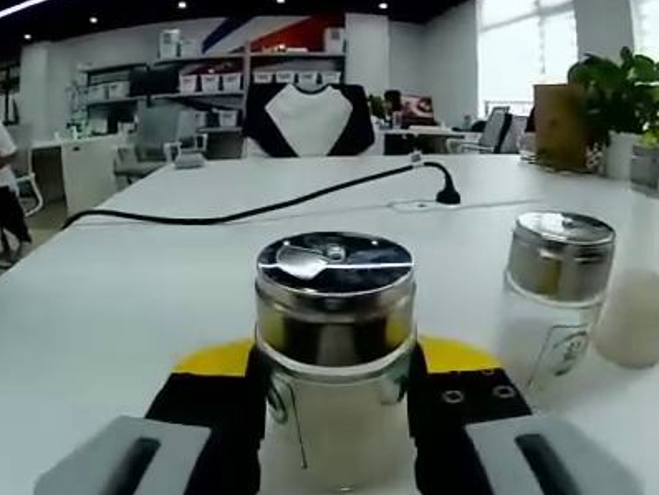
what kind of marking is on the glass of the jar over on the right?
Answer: it has a dark green printed design with a thin outline around it.
How far does the spot at <331, 149> lie from the point of view of this shot? No need to be exact.
Answer: Approximately 46 inches.
Tell me how far into the scene the shiny metal shaker lid near <333, 358> sits, measured from the camera. No need to be exact.
Answer: Approximately 3 inches.
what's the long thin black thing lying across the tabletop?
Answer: a power cable
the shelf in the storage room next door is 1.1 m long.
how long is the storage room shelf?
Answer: 1.1 m
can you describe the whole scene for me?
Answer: a gripper with black and yellow fingers is holding a glass jar with a shiny metal lid over a white table. a similar jar stands to the right, and a black cable runs across the table behind them. in the background there's an office with chairs, desks, shelves of white containers and a green plant.
For this image, determine the depth of the white bench near <96, 308>. No need to be exact.
Answer: It's about 8 inches away.
How far off is the spot at <583, 184> from whoever took this picture? No need to be exact.
Answer: 24 inches.
